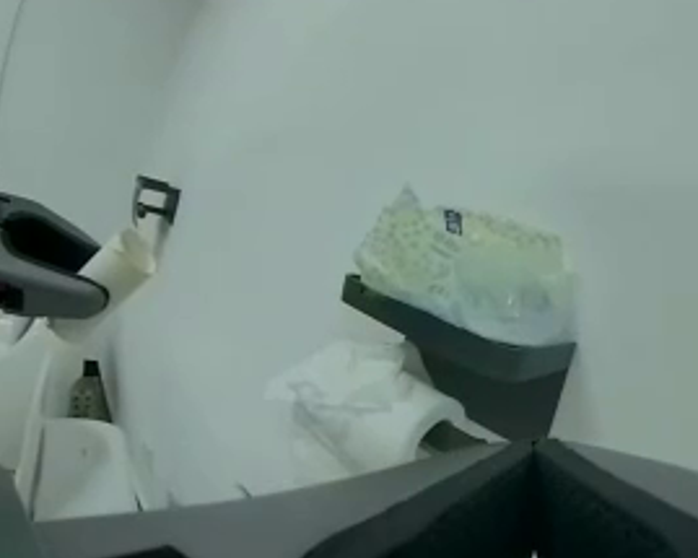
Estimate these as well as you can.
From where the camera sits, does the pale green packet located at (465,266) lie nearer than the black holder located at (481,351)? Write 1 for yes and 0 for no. 0
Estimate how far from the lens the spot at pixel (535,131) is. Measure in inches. It's 12 inches away.
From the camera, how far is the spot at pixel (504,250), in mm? About 259 millimeters from the camera.
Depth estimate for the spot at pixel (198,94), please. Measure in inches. Depth: 49 inches.
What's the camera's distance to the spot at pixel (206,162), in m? Somewhere near 1.01 meters.
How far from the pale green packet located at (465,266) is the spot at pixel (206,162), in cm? About 91 centimeters, straight-line.
